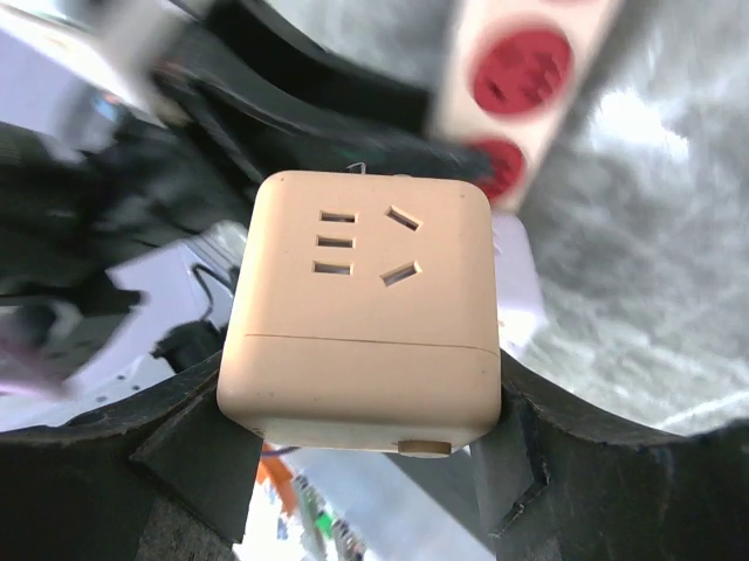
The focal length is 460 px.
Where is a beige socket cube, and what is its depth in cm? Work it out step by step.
Location: (363, 310)
Edges: (234, 302), (497, 323)
Span in pixels = √((497 − 234)² + (323 − 302)²) = 264 px
True span ≈ 5.4 cm
Distance from the camera = focal length × true span ÷ span in pixels = 460 × 5.4 ÷ 264 = 9.4 cm
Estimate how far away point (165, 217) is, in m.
0.201
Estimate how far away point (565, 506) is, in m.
0.061
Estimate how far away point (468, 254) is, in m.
0.102
